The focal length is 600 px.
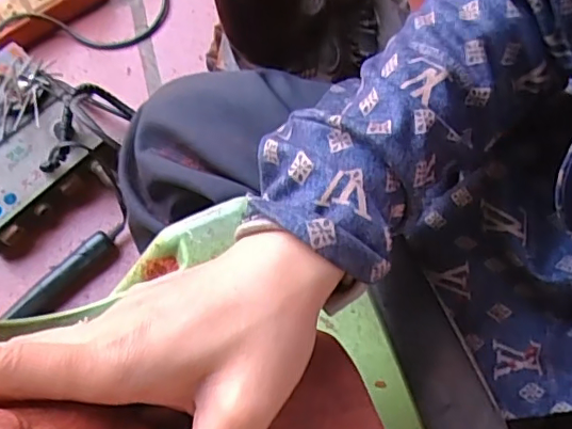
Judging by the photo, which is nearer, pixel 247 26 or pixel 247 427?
pixel 247 427

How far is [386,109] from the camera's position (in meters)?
0.264

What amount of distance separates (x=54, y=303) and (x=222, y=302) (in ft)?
1.543

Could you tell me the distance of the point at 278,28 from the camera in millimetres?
504

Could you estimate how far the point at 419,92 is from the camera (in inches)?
10.86

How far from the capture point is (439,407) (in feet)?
0.992

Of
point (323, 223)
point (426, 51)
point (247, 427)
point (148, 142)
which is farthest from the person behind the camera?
point (148, 142)

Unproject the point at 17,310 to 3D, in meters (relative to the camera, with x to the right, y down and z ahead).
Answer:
(-0.268, 0.094, 0.625)

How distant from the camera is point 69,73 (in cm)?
76.0

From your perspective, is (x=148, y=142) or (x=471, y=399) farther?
(x=148, y=142)

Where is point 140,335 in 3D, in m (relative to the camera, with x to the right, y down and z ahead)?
(-0.050, 0.042, 0.214)

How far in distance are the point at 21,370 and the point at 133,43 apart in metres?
0.636

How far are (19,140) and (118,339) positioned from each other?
0.501 meters

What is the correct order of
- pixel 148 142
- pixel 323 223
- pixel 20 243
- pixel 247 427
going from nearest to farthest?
pixel 247 427 < pixel 323 223 < pixel 148 142 < pixel 20 243

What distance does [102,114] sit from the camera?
2.381 feet

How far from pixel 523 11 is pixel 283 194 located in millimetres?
149

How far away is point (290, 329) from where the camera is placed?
22.3cm

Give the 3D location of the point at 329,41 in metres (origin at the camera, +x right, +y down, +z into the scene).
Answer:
(0.040, -0.159, 0.540)

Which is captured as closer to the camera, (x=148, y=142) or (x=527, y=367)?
(x=527, y=367)

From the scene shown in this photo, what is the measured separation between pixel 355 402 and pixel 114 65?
0.617 m

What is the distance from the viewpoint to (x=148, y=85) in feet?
2.466

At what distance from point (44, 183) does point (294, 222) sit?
1.611 feet

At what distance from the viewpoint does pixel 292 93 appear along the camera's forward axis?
0.442m
